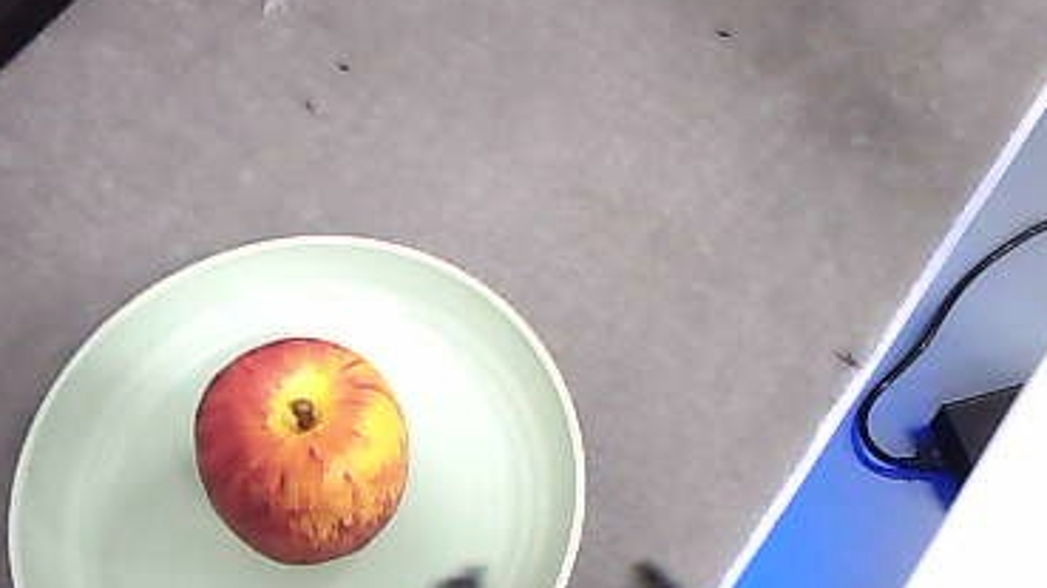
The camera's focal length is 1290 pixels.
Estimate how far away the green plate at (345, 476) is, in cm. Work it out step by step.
Physical size: about 20.0 cm
Edges: (12, 572), (571, 411)
Apparent size = sqrt((571 - 12)^2 + (572 - 411)^2) = 582 px
Distance = focal length * physical size / apparent size = 1290 * 20.0 / 582 = 44.3 cm
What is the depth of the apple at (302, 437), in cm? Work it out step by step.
Physical size: about 7.4 cm
Edges: (302, 339), (302, 563)
Apparent size = 563 - 339 = 224 px
Distance = focal length * physical size / apparent size = 1290 * 7.4 / 224 = 42.6 cm
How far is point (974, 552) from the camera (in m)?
0.462
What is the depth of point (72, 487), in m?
0.467
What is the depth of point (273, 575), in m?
0.459
